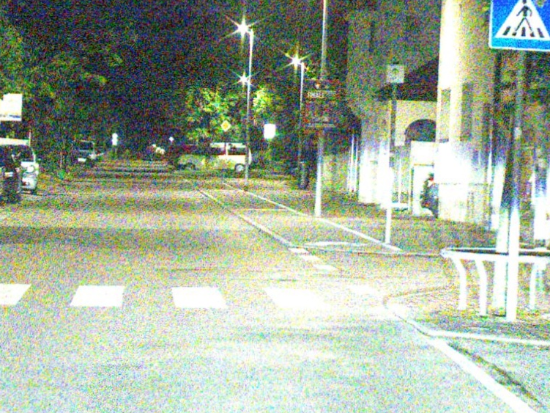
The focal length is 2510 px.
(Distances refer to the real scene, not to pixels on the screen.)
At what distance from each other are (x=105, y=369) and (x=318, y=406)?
2.62 metres

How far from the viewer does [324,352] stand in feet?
61.9

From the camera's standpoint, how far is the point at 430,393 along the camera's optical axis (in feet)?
52.2

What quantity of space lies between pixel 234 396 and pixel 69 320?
6.45m

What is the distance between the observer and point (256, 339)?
20016mm

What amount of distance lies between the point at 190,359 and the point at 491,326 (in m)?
4.33

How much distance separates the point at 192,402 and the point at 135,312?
25.6 feet

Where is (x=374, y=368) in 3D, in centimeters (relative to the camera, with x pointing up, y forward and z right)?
(-113, 1760, 70)

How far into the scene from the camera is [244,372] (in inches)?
678

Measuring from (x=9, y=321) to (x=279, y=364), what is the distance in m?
4.37

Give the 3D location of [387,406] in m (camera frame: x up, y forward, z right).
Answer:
(-1.21, 15.26, 0.69)

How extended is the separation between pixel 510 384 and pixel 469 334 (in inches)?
136

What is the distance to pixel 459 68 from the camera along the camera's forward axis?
185 feet

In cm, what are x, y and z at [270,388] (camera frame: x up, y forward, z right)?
(-116, 1610, -3)

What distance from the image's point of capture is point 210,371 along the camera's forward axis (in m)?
17.2

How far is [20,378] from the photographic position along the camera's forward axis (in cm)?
1645

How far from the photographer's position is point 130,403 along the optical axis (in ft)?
49.4

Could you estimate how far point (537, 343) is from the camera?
19.8 meters
